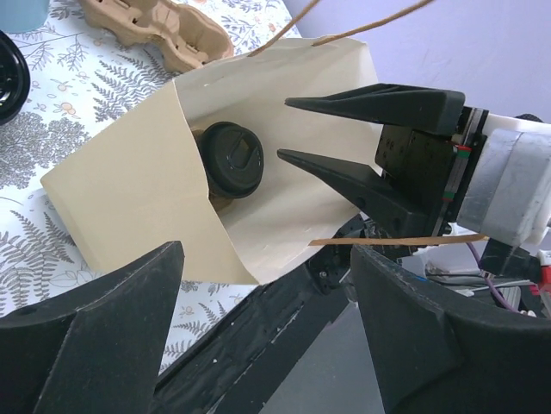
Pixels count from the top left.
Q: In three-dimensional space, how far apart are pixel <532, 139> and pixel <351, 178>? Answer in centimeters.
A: About 11.2 cm.
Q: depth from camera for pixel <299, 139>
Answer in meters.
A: About 0.368 m.
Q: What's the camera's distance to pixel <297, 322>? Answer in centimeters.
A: About 53.3 cm.
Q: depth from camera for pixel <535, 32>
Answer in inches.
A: About 22.0 in.
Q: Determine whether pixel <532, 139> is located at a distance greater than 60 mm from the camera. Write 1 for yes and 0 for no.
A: 1
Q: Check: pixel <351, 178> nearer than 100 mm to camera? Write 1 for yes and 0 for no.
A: 0
